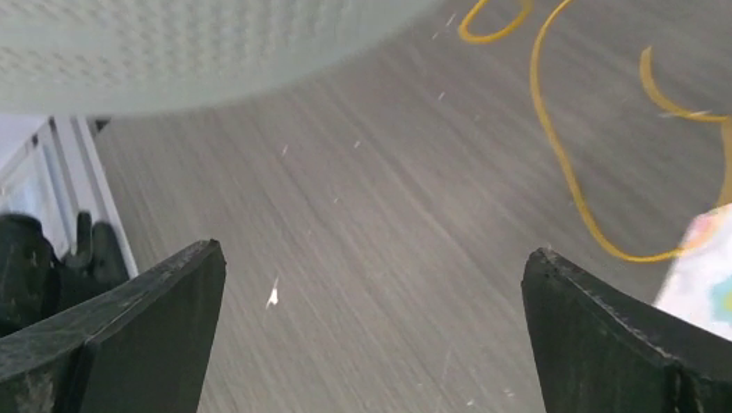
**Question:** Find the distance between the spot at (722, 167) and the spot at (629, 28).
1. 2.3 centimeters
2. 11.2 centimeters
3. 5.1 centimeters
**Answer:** 2

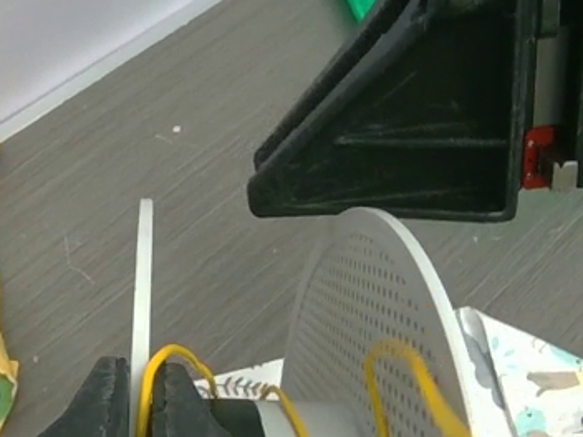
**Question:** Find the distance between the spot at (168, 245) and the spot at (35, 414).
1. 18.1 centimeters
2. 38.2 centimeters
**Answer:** 1

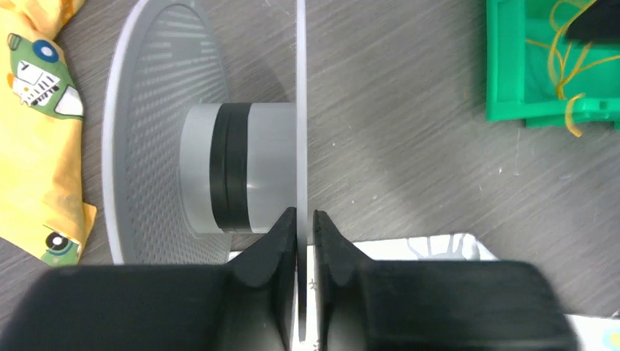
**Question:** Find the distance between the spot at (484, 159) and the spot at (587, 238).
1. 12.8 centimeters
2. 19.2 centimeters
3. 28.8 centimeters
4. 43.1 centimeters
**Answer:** 1

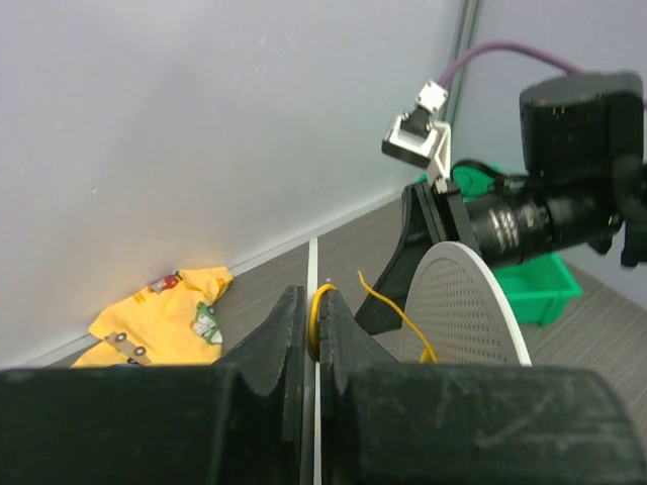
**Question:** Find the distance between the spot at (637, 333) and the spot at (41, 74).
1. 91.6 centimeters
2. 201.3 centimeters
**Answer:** 1

